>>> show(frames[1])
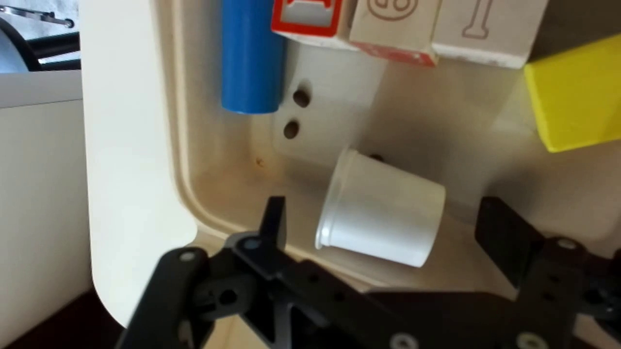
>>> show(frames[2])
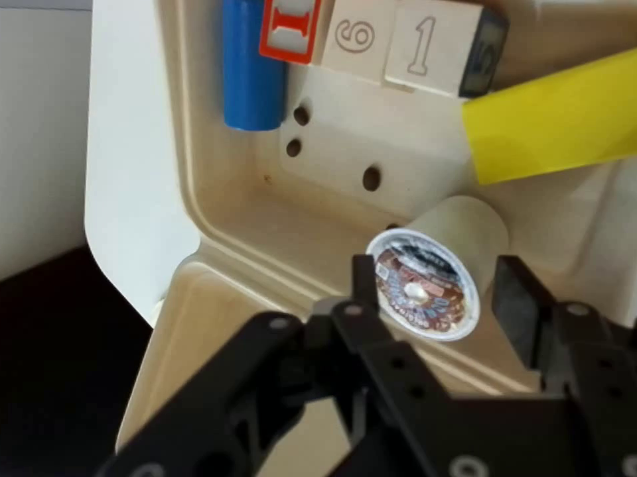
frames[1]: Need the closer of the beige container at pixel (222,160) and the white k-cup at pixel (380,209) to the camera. I'd say the white k-cup.
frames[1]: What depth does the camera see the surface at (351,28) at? Roughly 13.8 centimetres.
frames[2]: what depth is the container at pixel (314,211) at The depth is 27.0 centimetres.
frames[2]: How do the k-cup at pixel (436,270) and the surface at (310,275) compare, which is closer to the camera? The k-cup at pixel (436,270) is in front.
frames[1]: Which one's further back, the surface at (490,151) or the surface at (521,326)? The surface at (490,151) is the farther one.
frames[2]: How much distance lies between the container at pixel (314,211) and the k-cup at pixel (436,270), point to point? About 10.4 centimetres, straight-line.
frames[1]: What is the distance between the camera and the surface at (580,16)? 12.5 centimetres.
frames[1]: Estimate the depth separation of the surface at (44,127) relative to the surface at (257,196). Just about 44.6 centimetres.
